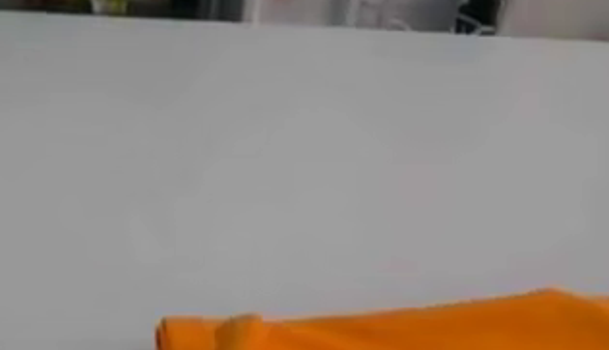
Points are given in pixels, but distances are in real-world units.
What distance is there between the spot at pixel 590,205 and the spot at pixel 569,82? Roughly is fine.
=> Estimated: 0.22 m.
How far does the spot at pixel 565,144 lie from the point of view of this shot? Roughly is fine.
=> About 0.51 m from the camera.
What's the z-distance of the spot at pixel 569,82 from the camera? Roughly is fine.
=> 0.63 m.
The spot at pixel 451,118 from the spot at pixel 505,223, distance? Roughly is fine.
=> They're about 0.14 m apart.
What's the spatial distance between the spot at pixel 565,144 and the spot at pixel 453,347? Roughly is fine.
=> About 0.28 m apart.
